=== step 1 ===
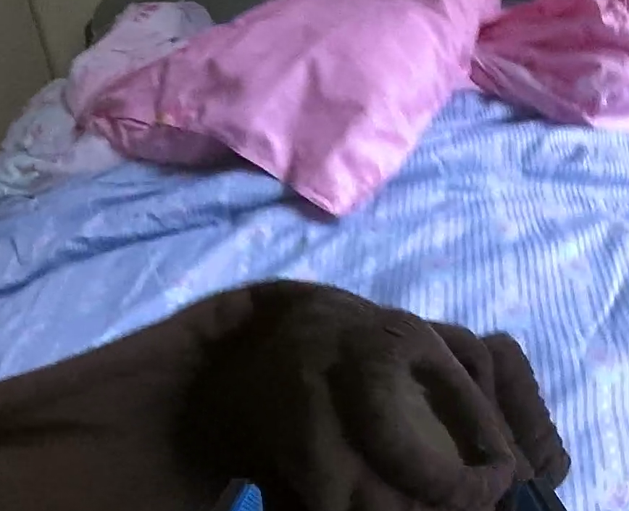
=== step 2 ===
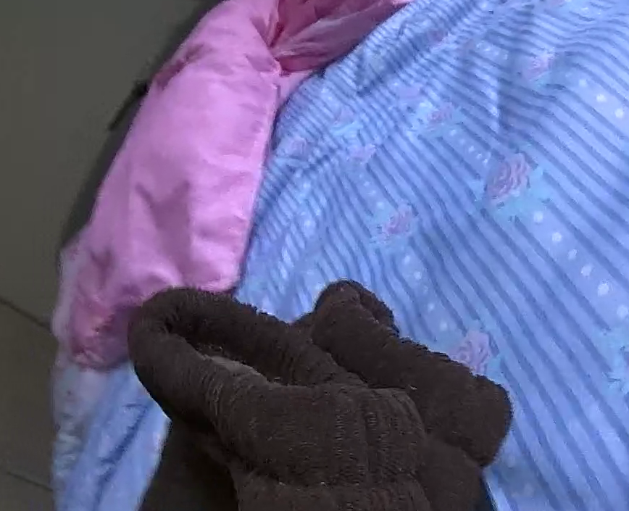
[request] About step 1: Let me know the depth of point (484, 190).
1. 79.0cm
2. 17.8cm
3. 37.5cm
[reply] 3.
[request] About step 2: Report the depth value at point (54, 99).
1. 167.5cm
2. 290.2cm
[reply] 1.
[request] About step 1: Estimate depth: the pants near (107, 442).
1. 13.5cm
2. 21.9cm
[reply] 2.
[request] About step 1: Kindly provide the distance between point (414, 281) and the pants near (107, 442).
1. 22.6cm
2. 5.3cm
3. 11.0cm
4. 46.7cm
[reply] 1.
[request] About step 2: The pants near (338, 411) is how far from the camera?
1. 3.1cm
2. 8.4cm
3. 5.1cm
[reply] 2.
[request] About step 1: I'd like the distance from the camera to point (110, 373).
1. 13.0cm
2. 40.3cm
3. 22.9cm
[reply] 3.
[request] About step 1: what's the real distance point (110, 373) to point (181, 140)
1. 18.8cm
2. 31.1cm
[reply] 2.
